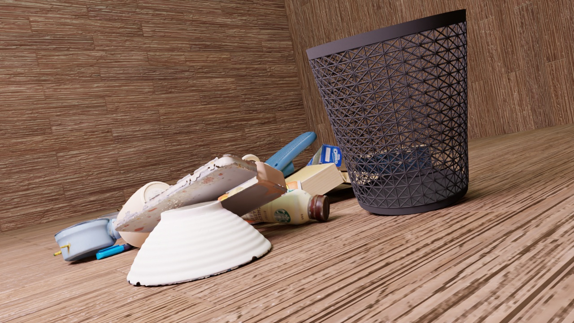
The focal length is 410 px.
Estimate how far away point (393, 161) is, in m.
1.079
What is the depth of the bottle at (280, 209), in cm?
65.6
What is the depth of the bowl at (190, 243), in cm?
51.2
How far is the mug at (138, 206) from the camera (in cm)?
70.3
